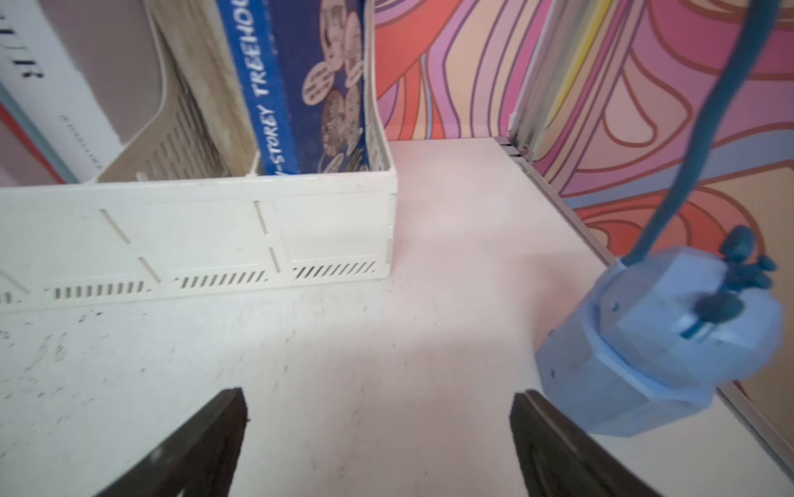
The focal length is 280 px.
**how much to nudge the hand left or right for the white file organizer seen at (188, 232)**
12.5 cm left

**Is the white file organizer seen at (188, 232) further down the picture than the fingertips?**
no

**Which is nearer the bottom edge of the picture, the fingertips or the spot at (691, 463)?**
the spot at (691, 463)

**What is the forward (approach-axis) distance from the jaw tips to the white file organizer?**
about 9.8 cm

